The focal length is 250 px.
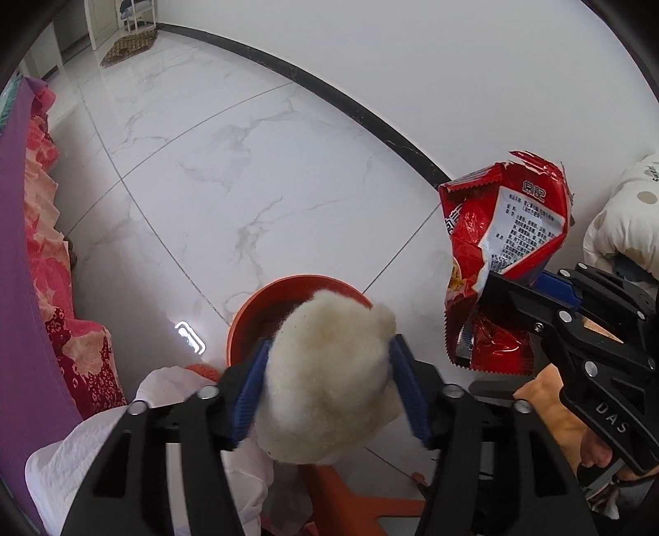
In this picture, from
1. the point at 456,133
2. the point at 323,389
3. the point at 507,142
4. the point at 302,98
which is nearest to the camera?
the point at 323,389

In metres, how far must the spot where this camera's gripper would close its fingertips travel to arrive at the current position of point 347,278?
0.52

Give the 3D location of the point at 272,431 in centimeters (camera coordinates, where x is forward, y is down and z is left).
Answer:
(8.7, 5.9, 2.2)

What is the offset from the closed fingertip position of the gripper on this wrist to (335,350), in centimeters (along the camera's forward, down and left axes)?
(-3.9, -1.0, -0.3)

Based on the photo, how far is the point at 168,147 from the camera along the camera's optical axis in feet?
2.02

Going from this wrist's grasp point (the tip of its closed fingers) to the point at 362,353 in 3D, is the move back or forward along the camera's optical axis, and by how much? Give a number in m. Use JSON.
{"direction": "back", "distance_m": 0.036}

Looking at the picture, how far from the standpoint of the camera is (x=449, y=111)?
574 mm

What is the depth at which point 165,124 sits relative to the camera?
635mm

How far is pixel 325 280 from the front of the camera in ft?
1.07

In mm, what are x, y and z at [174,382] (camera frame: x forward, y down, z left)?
(260, 125, 195)

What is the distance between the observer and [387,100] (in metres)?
0.68

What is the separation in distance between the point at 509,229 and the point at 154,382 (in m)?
0.35

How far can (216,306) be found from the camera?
550 millimetres

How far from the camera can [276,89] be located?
78.3 cm

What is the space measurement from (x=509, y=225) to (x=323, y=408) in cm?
11.3

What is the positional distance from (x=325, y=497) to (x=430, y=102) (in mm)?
1037

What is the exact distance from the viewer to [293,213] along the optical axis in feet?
2.14

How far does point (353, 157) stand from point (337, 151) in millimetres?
57

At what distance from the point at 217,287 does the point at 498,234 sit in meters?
0.58

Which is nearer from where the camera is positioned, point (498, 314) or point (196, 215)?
point (498, 314)

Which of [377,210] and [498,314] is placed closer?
[498,314]

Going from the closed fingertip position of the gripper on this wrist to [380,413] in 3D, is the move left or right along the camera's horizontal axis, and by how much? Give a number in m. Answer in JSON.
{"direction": "right", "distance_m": 0.023}

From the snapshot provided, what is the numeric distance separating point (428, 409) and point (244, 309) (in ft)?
0.87

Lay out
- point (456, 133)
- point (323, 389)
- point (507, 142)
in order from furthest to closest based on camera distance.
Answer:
point (456, 133) > point (507, 142) > point (323, 389)

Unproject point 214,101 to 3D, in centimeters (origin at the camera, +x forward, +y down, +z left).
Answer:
(70.6, -69.2, 43.5)

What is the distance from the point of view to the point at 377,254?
681mm

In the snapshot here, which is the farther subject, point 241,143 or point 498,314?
point 241,143
